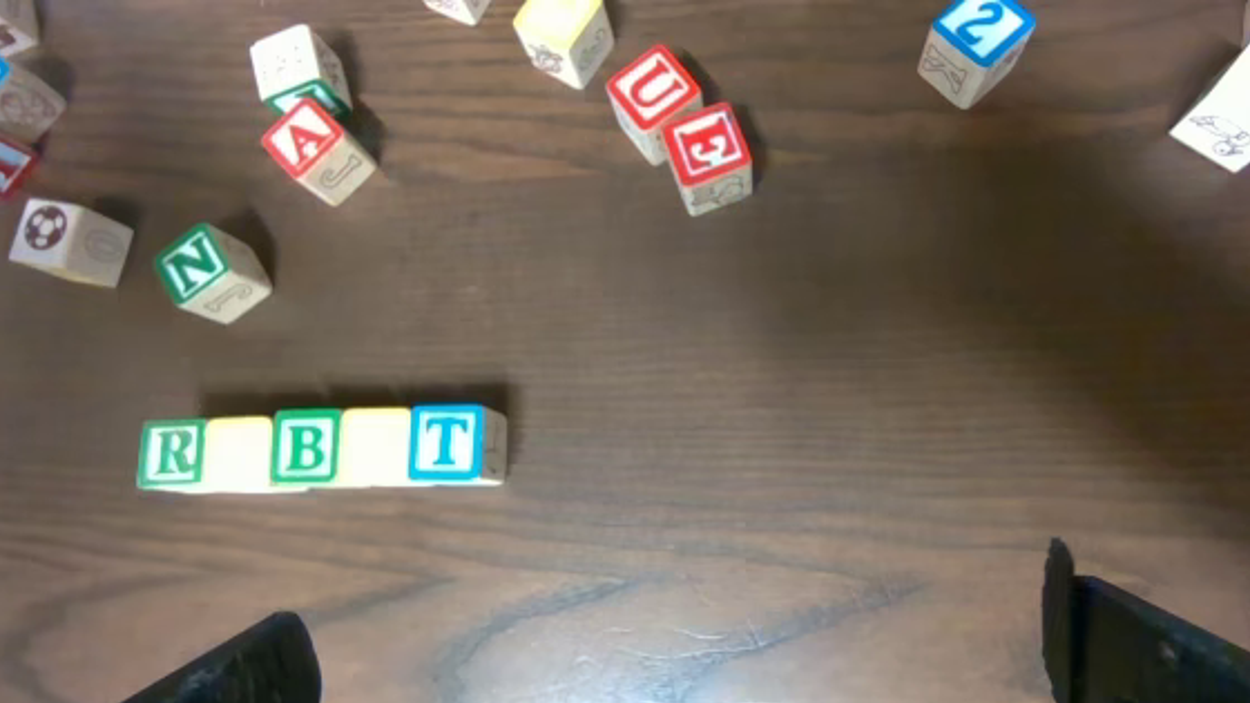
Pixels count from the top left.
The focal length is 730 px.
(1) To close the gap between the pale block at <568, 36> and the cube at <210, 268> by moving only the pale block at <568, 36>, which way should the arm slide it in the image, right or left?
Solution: left
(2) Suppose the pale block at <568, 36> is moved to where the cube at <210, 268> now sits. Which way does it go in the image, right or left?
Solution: left
